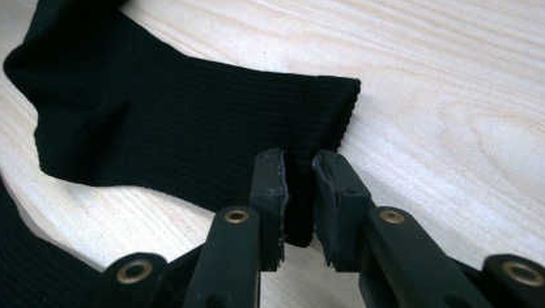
**Which is closest to the camera between point x=459, y=60 and point x=20, y=22?**
point x=459, y=60

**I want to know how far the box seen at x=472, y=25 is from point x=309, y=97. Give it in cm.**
not in frame

**Point to any sock.**
x=192, y=138

